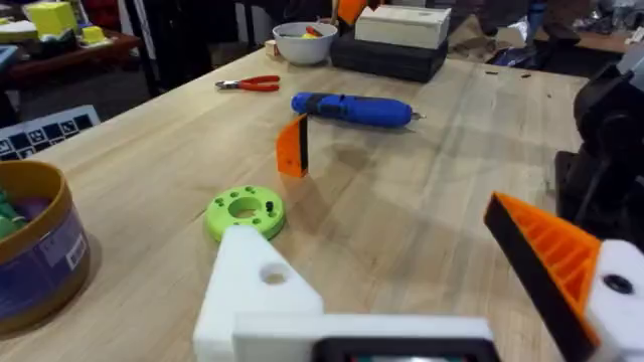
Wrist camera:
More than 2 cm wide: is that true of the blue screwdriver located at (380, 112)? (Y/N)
Y.
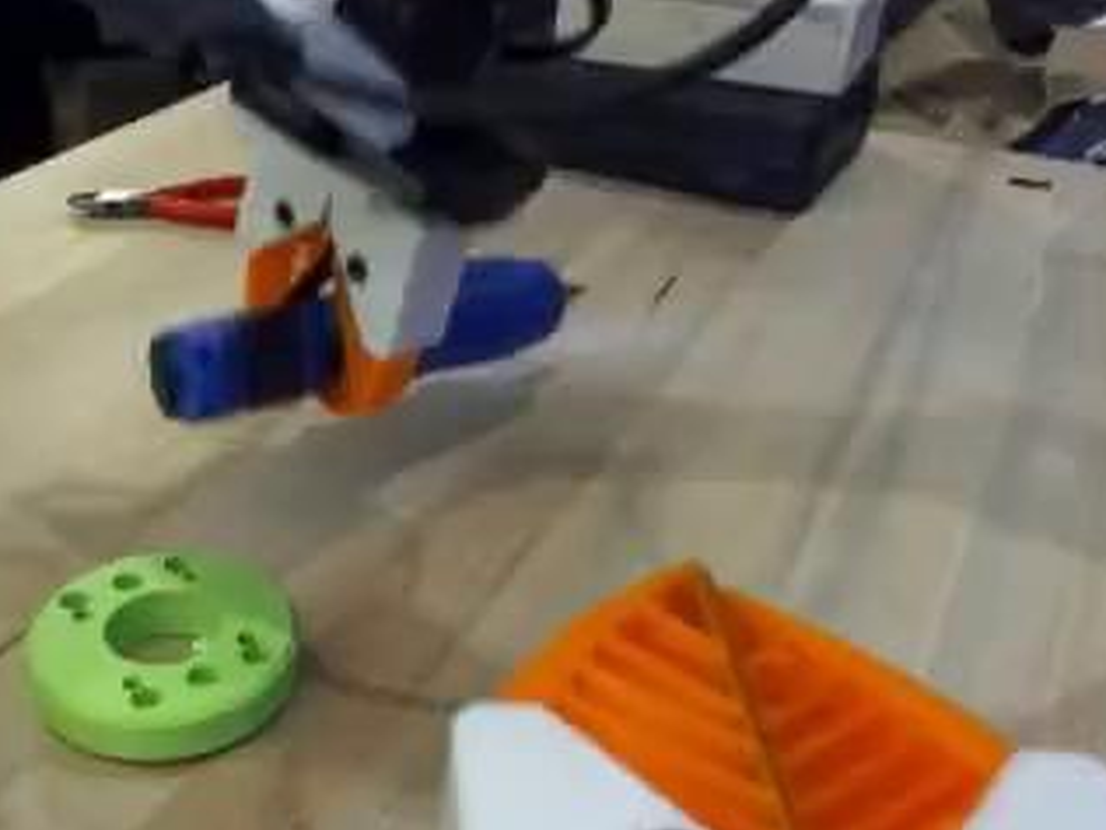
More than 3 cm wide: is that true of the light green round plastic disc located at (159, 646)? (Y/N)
Y.
